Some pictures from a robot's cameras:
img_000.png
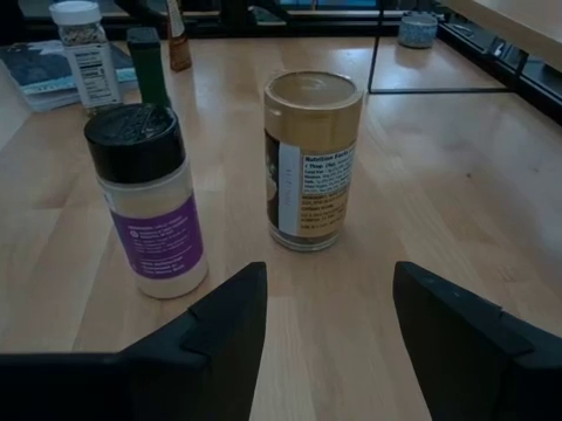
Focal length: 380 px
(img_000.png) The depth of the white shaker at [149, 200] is 19.1 centimetres.
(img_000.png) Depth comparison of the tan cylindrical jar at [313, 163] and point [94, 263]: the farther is point [94, 263].
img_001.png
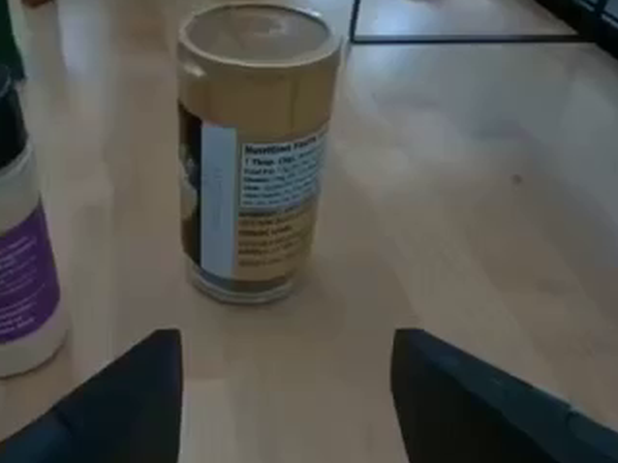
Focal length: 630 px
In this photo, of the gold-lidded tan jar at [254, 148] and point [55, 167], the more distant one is point [55, 167].
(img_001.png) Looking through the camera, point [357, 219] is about 33.0 centimetres away.
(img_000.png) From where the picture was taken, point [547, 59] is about 18.9 centimetres away.
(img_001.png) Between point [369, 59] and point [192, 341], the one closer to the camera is point [192, 341].
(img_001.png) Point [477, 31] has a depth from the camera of 54.4 centimetres.
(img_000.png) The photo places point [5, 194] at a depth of 32.5 centimetres.
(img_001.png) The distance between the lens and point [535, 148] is 40.5 centimetres.
